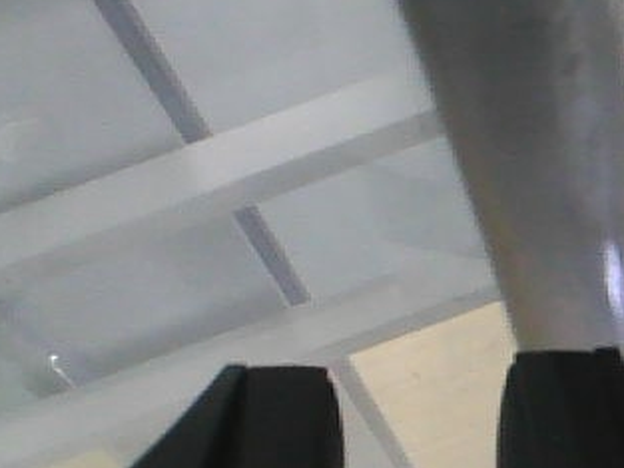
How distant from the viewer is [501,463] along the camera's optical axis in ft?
0.362

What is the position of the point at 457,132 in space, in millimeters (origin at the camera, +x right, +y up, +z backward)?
(32, 22, -217)

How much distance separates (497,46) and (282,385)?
0.364 feet

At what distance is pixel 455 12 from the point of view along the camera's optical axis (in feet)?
0.624

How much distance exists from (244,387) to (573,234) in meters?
0.149

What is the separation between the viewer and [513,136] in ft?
0.708

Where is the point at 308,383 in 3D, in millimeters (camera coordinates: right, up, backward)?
(0, -16, -111)

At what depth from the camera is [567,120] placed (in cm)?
21.4

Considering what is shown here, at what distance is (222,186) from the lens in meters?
0.230

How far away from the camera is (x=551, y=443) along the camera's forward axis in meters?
0.093

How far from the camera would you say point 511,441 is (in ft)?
0.337

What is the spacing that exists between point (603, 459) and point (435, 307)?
0.194 meters

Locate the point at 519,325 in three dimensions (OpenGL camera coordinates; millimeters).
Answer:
(55, -24, -260)

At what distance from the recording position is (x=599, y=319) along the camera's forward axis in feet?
0.846

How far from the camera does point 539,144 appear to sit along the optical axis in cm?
21.8

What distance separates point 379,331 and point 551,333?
0.050 m
